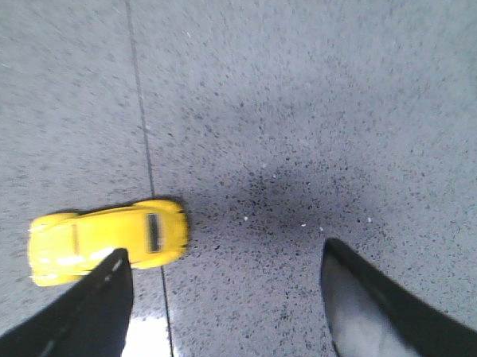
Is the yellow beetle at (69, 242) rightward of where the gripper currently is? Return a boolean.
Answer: False
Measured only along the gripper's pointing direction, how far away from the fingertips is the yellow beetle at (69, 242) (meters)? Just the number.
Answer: 0.127
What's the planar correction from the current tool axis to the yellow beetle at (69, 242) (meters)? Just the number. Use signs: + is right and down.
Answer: [-0.105, 0.067]
